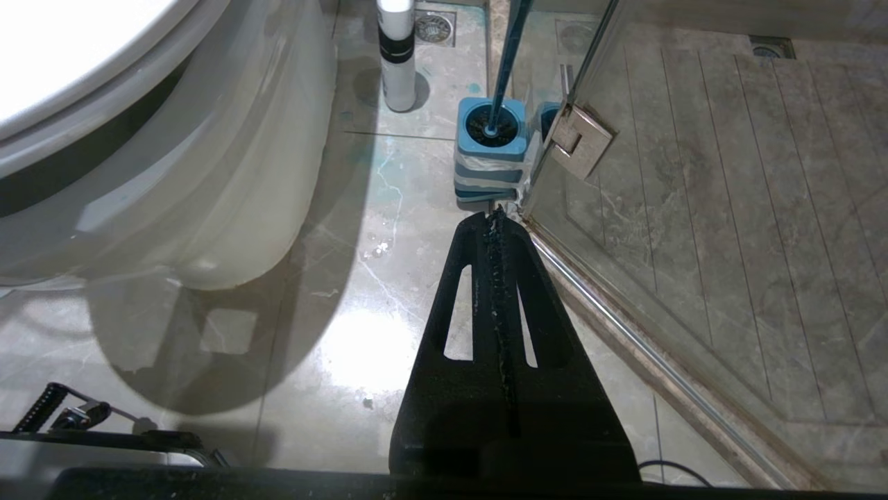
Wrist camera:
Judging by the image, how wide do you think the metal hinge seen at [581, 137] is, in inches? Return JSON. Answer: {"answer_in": 2.5}
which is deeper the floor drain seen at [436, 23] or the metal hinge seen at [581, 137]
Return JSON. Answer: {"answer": "floor drain"}
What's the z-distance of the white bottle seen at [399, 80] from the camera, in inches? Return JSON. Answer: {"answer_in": 31.1}
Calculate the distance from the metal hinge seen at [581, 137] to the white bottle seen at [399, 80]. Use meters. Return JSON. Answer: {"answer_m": 0.411}
